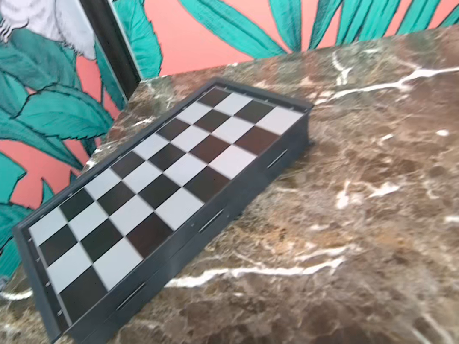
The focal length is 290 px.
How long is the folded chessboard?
~25.0 cm
